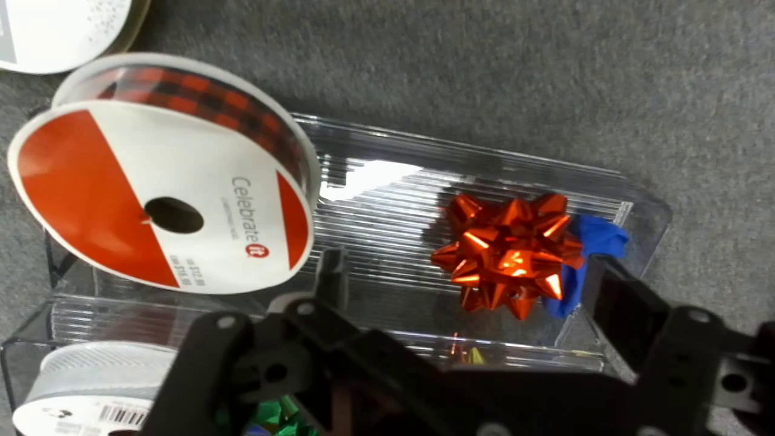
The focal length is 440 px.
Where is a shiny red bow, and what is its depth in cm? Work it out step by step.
Position in the image: (511, 254)
Endpoints: (507, 201), (508, 309)
Span in pixels = √((508 - 507)² + (309 - 201)²) = 108 px
Actual span ≈ 5.0 cm
Depth = focal length · actual span / span in pixels = 440 · 5.0 / 108 = 20.4 cm
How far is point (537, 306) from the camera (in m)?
0.240
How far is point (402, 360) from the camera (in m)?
0.089
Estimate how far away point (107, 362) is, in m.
0.150
